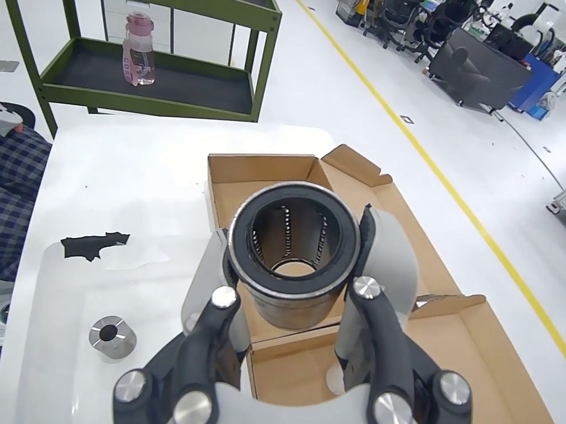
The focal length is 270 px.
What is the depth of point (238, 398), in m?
0.061
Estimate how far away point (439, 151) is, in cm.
221.9
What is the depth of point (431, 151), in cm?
217.1
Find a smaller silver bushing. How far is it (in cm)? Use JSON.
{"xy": [111, 337], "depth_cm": 30.0}
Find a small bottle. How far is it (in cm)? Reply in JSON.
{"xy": [139, 59], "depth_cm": 88.5}
